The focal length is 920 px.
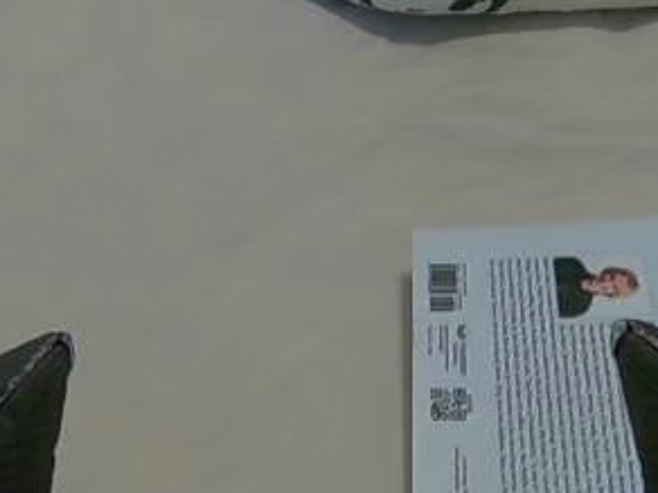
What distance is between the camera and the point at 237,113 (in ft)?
1.831

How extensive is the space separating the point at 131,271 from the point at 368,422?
15.9 cm

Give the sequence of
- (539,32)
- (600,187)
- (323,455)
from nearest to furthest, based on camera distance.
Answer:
(323,455)
(600,187)
(539,32)

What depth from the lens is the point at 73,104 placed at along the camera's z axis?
0.591 meters

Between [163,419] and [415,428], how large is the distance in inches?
4.63

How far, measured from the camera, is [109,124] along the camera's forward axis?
22.48 inches

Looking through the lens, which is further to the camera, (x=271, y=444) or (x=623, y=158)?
(x=623, y=158)

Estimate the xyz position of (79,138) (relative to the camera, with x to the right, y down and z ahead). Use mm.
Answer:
(-154, -67, 567)

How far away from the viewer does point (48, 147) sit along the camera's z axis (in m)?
0.567

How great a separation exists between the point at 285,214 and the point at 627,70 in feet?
0.696

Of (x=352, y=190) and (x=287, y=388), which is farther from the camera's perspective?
(x=352, y=190)

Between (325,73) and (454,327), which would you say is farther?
(325,73)

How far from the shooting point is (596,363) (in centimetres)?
38.2

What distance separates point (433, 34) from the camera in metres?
0.581

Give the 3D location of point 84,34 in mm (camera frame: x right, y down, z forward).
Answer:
(-173, -150, 642)

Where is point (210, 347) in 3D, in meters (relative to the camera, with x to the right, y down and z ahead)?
(-0.056, 0.048, 0.443)

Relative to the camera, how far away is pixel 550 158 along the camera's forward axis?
0.491 metres

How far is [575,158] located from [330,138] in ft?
0.444

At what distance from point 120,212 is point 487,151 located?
205mm

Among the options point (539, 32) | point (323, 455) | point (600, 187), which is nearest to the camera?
point (323, 455)

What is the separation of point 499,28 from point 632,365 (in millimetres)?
493

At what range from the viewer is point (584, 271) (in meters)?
0.408

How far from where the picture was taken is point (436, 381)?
1.280ft
